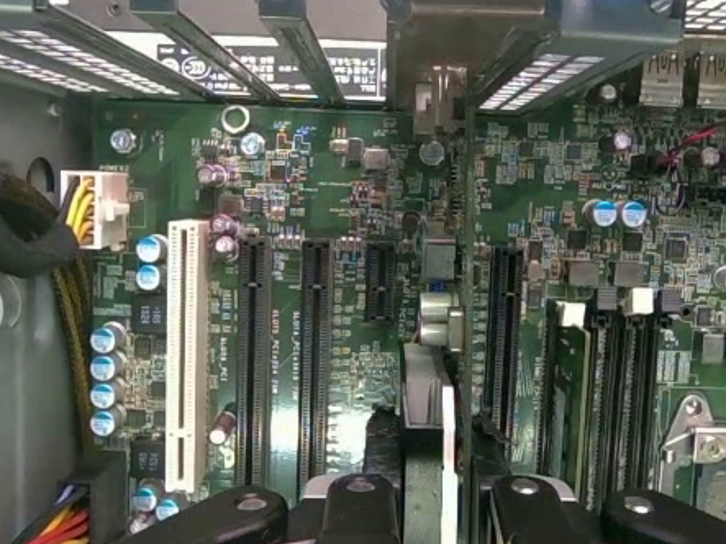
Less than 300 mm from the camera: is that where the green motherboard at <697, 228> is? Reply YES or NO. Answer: YES
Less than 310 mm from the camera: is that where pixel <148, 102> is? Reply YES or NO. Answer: YES
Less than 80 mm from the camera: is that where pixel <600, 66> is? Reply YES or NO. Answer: NO
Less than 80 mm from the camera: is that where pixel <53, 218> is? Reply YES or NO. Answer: NO
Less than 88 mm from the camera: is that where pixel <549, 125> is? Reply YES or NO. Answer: NO
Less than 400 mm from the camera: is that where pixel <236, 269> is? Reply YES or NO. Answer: YES
